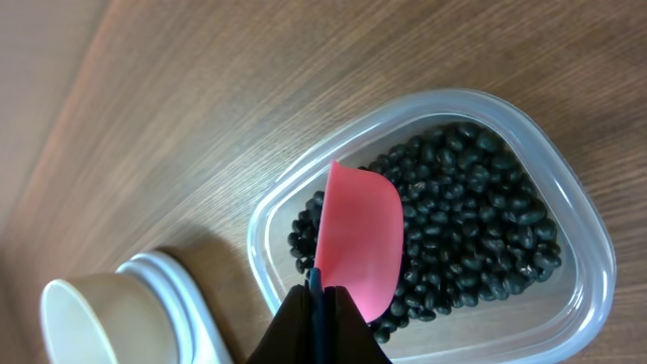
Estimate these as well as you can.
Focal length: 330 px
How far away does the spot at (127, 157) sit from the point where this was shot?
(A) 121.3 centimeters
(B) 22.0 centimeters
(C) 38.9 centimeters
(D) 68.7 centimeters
(C) 38.9 centimeters
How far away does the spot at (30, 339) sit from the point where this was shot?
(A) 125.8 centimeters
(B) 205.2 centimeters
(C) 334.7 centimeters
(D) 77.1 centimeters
(D) 77.1 centimeters
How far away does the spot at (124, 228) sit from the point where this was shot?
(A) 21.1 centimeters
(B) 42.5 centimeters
(B) 42.5 centimeters
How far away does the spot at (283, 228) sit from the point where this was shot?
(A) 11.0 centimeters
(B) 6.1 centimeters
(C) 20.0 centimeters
(C) 20.0 centimeters
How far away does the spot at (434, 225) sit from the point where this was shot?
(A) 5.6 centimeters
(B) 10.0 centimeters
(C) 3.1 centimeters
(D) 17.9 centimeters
(D) 17.9 centimeters
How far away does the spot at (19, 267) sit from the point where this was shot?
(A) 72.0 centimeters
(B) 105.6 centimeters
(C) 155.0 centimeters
(A) 72.0 centimeters
